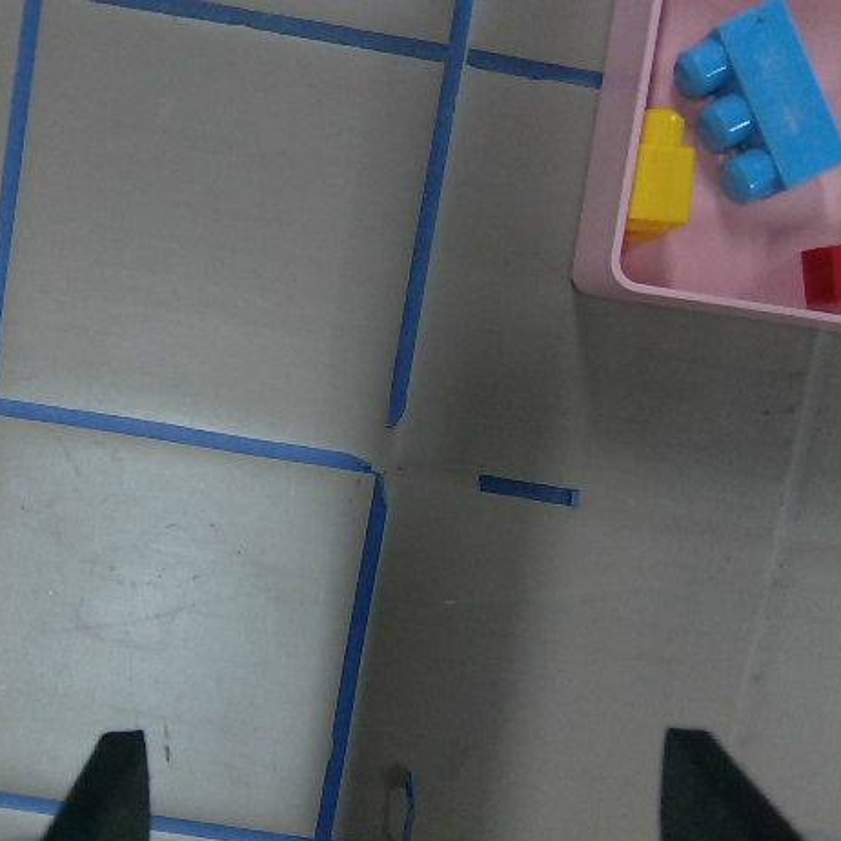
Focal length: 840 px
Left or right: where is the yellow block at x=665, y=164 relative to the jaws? right
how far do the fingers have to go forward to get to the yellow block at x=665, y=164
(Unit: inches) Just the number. 11.1
